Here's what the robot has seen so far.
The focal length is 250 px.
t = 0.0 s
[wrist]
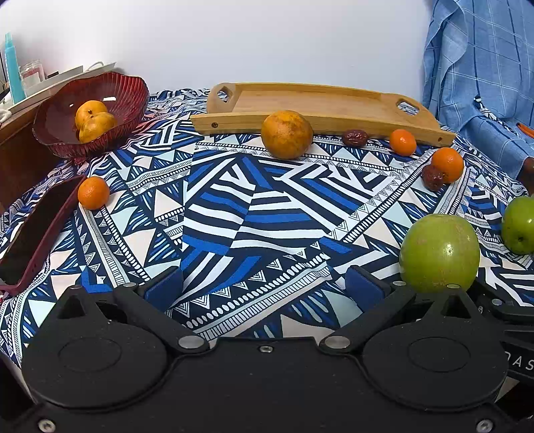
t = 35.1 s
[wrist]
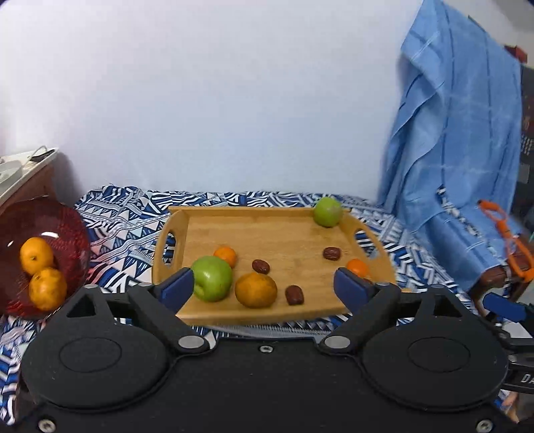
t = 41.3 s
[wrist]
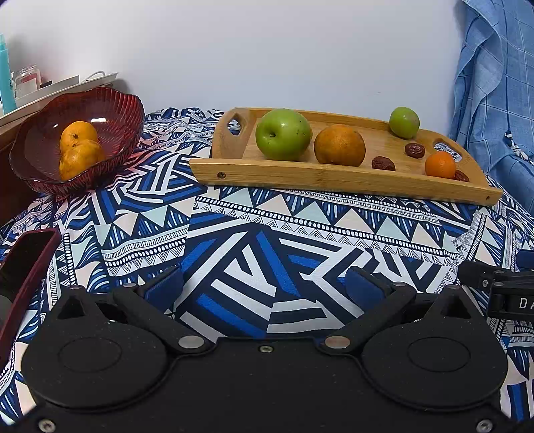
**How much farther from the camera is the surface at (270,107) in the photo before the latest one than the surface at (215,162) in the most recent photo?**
13.5 inches

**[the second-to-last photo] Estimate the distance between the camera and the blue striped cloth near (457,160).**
~22.9 inches

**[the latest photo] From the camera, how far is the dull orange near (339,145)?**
~8.5 inches

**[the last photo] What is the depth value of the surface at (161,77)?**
~21.1 inches

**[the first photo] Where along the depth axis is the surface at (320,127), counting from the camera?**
~11.4 inches

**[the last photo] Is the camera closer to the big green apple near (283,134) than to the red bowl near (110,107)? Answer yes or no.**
yes

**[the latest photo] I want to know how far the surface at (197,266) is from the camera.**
~6.4 inches

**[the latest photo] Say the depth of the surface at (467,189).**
~8.4 inches

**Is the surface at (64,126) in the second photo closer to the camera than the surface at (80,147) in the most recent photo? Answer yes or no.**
no

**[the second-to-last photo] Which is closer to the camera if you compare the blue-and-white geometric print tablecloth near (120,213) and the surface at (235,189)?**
the blue-and-white geometric print tablecloth near (120,213)

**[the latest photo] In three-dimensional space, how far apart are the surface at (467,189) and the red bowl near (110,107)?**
~20.1 inches

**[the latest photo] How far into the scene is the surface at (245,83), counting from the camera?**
~21.7 inches

